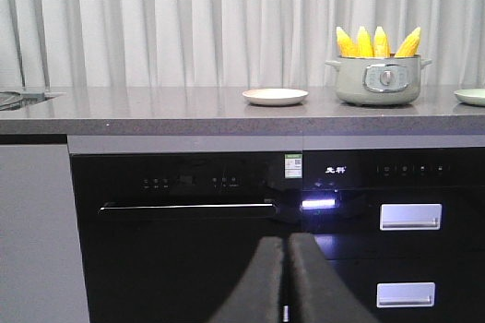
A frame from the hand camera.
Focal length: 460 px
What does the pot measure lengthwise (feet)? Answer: 0.7 feet.
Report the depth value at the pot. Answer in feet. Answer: 3.9 feet.
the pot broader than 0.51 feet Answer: No.
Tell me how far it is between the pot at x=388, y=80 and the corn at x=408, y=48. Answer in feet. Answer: 0.6 feet.
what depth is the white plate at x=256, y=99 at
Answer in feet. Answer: 4.2 feet.
